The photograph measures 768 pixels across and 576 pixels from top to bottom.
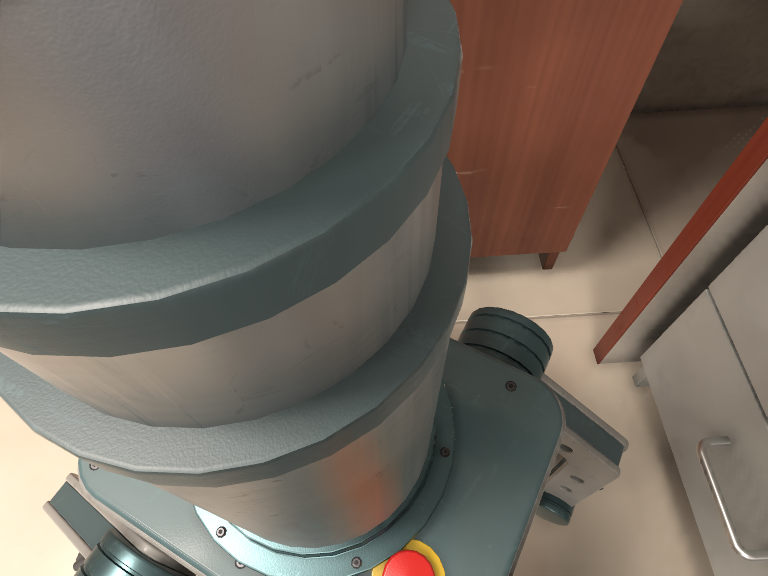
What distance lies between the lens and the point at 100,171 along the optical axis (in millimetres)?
73

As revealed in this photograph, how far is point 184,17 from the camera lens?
0.202 ft

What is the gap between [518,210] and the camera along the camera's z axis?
0.748 meters

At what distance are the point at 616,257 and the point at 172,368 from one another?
95.3 cm

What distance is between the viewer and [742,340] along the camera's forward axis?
20.85 inches

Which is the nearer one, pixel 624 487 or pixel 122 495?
pixel 122 495

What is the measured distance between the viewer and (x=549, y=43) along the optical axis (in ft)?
1.723

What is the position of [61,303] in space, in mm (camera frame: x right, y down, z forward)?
(-50, 2, 81)

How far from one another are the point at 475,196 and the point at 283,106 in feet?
2.168

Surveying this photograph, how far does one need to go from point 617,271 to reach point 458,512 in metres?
0.698

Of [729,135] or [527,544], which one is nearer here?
[527,544]

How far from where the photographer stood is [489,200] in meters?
0.726

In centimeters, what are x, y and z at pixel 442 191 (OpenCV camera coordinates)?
(2.0, -3.3, 18.0)

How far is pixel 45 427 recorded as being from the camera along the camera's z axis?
0.458ft

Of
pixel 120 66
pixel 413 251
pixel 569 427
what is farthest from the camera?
pixel 569 427

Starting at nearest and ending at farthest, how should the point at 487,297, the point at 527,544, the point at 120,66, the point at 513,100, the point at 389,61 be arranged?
1. the point at 120,66
2. the point at 389,61
3. the point at 513,100
4. the point at 527,544
5. the point at 487,297

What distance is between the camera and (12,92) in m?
0.061

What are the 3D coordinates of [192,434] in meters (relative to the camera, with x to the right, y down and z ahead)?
(-0.051, 0.039, 0.138)

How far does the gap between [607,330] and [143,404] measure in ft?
2.525

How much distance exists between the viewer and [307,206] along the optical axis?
90 mm

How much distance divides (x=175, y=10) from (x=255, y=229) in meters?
0.035

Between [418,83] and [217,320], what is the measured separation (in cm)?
6.2
